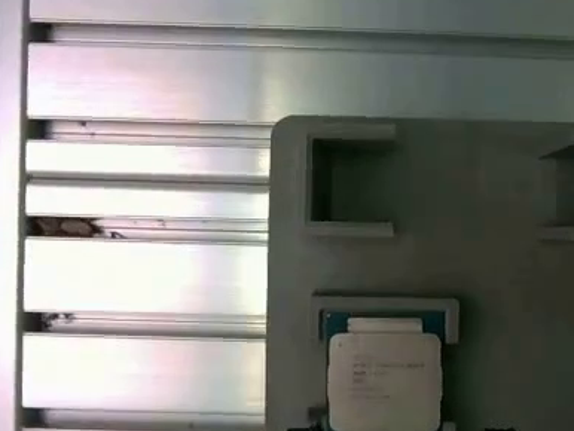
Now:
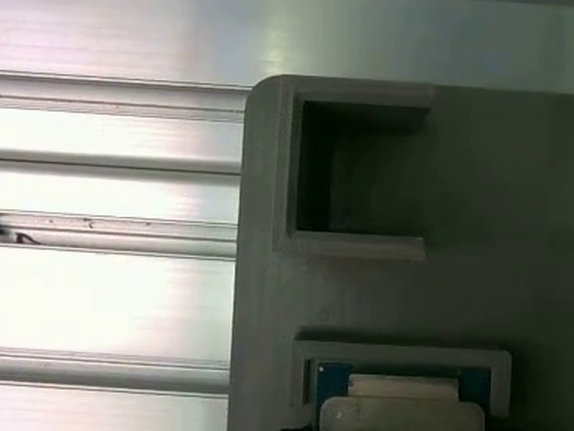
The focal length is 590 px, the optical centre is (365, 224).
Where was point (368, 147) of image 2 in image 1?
[356, 162]
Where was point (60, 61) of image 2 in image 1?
[138, 109]
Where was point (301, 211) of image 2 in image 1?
[311, 208]
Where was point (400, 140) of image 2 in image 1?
[379, 156]
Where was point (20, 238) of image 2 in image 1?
[113, 235]
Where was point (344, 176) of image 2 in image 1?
[340, 182]
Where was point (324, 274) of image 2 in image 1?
[329, 251]
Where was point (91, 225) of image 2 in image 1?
[163, 224]
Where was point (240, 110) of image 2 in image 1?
[267, 138]
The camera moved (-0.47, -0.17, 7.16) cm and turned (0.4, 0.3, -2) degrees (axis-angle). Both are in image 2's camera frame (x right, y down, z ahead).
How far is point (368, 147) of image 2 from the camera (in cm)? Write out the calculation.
Match in image 1: (356, 162)
Lens distortion: small
Without the rotation = (356, 162) rotated by (-0.4, -0.3, 2) degrees = (355, 166)
Shift in y = 166 - 147 = 19 px
Pixels from centre = 166 - 224 = -58 px
Depth = (focal length * move down - pixels from centre * move ahead) / shift = (590 * (-0.17) - (-58) * 7.16) / 19 = (-100.3 - (-415.28)) / 19 = 314.98 / 19 = 16.6 cm
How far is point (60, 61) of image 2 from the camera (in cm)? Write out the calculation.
Match in image 1: (138, 109)
Lens distortion: small
Without the rotation = (138, 109) rotated by (-0.4, -0.3, 2) degrees = (139, 105)
Shift in x = 139 - 60 = 79 px
Pixels from centre = 139 - 365 = -226 px
Depth = (focal length * move right - pixels from centre * move ahead) / shift = (590 * (-0.47) - (-226) * 7.16) / 79 = (-277.3 - (-1618.16)) / 79 = 1340.86 / 79 = 17.0 cm
